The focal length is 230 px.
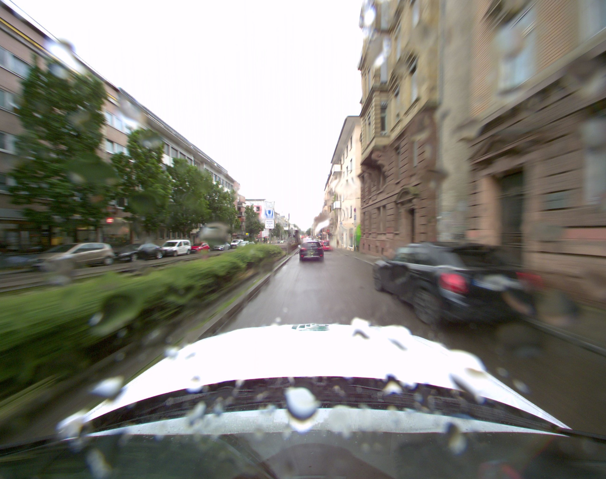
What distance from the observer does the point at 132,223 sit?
22191 millimetres

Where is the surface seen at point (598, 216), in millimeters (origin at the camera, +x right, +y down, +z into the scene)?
(5660, -420, 4403)

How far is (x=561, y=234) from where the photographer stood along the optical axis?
5.07 meters

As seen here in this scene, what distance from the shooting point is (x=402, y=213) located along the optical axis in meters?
14.4

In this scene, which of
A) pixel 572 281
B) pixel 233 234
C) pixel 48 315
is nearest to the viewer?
pixel 48 315

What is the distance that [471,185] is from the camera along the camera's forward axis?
307 inches

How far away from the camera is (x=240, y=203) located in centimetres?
6701

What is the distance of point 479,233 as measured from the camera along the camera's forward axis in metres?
7.25

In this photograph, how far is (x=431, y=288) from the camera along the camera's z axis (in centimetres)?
371

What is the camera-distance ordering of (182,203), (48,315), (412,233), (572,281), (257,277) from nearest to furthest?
(48,315) < (572,281) < (257,277) < (412,233) < (182,203)

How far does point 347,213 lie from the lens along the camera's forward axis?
32.2m

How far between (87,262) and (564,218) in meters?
21.5

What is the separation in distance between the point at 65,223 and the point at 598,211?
25031 mm

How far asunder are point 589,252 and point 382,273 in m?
3.92

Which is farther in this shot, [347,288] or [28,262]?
[28,262]

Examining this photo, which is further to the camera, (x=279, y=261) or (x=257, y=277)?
(x=279, y=261)

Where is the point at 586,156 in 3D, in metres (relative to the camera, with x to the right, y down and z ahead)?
(6.00, -1.74, 4.87)

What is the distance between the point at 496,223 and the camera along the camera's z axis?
710 cm

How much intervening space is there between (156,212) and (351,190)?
22.9m

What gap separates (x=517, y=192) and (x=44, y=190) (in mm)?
24110

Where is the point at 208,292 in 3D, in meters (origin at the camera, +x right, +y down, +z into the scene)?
(-2.33, 1.26, 5.37)

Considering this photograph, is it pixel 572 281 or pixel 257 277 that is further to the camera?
pixel 257 277

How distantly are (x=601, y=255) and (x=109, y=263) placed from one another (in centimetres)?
2239
